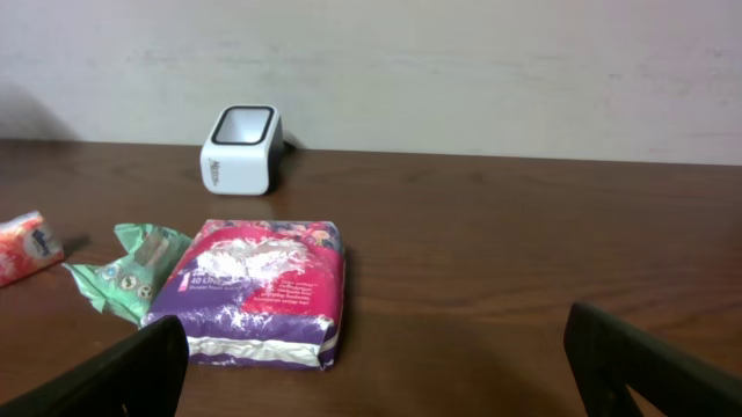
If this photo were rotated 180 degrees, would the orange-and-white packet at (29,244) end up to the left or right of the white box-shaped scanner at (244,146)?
Right.
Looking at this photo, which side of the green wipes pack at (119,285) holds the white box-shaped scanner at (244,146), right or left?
Right.
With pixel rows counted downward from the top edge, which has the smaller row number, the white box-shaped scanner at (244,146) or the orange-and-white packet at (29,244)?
The white box-shaped scanner.
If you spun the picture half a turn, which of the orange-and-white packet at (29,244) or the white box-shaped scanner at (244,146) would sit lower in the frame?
The white box-shaped scanner.
